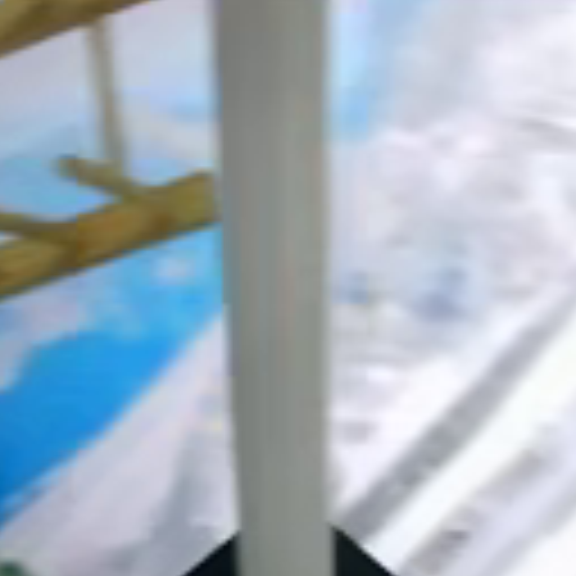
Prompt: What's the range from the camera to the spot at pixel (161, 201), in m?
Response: 0.435 metres

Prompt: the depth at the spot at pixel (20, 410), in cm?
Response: 45.5 centimetres

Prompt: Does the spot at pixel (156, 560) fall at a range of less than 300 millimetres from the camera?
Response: no

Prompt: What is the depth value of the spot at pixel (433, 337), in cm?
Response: 40.7 centimetres

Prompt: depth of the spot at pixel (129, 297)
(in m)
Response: 0.446 metres

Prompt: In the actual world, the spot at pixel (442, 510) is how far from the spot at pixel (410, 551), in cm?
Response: 2.0 centimetres

